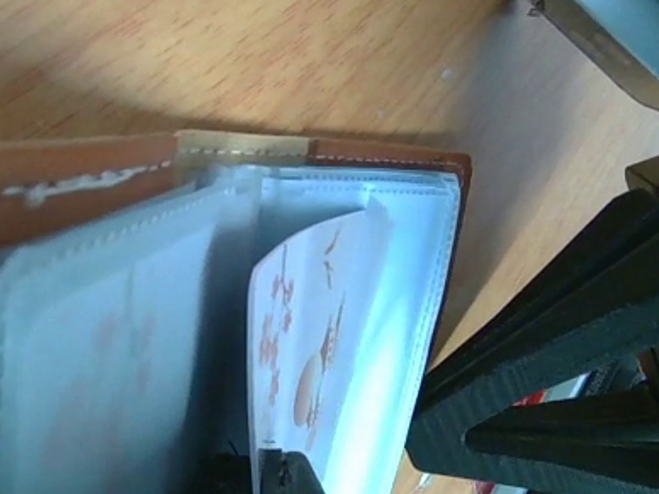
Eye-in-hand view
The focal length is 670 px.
Comparing how far point x=547, y=465 and point x=4, y=129 are from the camera, the farther is point x=547, y=465.
Of the pair point x=427, y=60 and point x=158, y=230, the one farther out is point x=427, y=60.
The z-distance from the camera to point x=31, y=112 is 0.069 m.
The distance from the camera to point x=450, y=331 is 0.188 m.
Relative to the camera, point x=573, y=141 sits at a depth of 0.228 m.
The segment joining point x=427, y=60 and point x=158, y=230 has a length of 0.080 m.
